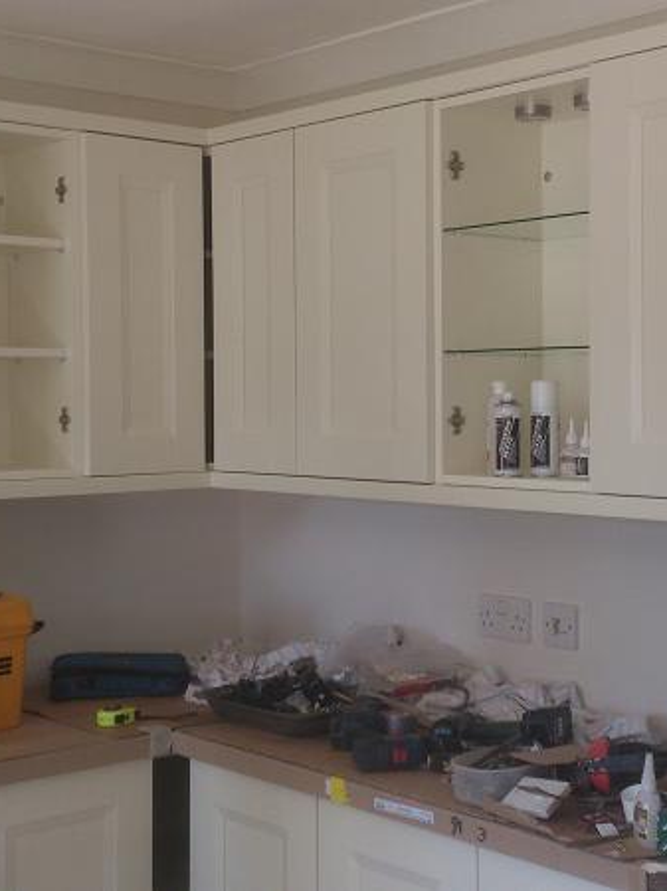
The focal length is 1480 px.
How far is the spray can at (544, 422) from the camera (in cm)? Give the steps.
Edge pixels: (542, 379), (543, 476)
Physical span ≈ 18.2 cm
Apparent span = √((543 − 542)² + (476 − 379)²) = 97 px
Distance = focal length × physical span / apparent span = 1480 × 18.2 / 97 = 277.7 cm
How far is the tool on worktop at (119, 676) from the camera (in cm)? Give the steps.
Edge pixels: (48, 677), (192, 671)
Physical span ≈ 34.4 cm
Apparent span = √((192 − 48)² + (677 − 671)²) = 144 px
Distance = focal length × physical span / apparent span = 1480 × 34.4 / 144 = 353.6 cm
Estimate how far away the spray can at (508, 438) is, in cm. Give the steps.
Edge pixels: (507, 390), (508, 476)
Physical span ≈ 16.6 cm
Apparent span = √((508 − 507)² + (476 − 390)²) = 86 px
Distance = focal length × physical span / apparent span = 1480 × 16.6 / 86 = 285.7 cm
